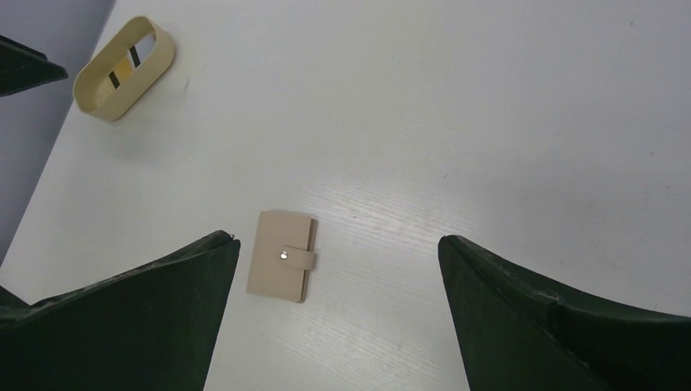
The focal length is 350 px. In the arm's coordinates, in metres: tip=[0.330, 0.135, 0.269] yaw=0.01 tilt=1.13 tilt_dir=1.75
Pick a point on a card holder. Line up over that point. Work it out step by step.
Card holder: pixel (281, 265)
Going straight down, the gripper lands at: (419, 261)
Gap right in the image ≈ -0.167 m
Gap up in the image ≈ -0.004 m
Image right, in the arm's axes = (cos(yaw), sin(yaw)) = (cos(0.01), sin(0.01)) = (1.000, 0.010)
Image up, in the arm's axes = (-sin(yaw), cos(yaw)) = (-0.010, 1.000)
Move = gap right × image right + gap up × image up = -0.167 × (1.000, 0.010) + (-0.004) × (-0.010, 1.000) = (-0.167, -0.006) m
New position = tip + move = (0.330, 0.135) + (-0.167, -0.006) = (0.163, 0.129) m
Distance to move = √((-0.167)² + (-0.006)²) = 0.167 m
Lined up before moving (within 0.02 m)? 0.167 ≥ 0.02, so no
